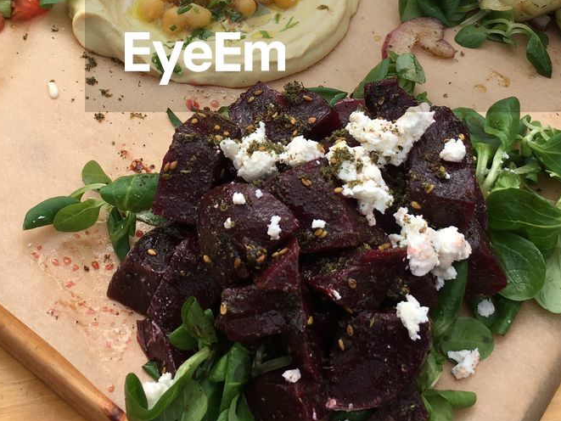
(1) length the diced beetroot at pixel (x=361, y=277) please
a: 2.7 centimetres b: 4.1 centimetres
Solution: b
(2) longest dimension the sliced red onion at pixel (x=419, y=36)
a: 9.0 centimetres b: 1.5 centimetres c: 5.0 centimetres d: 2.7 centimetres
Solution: d
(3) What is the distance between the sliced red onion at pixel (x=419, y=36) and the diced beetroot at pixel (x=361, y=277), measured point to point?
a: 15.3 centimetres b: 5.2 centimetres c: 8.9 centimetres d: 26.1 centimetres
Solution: a
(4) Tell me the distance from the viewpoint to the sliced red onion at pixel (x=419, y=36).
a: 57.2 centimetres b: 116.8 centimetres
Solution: a
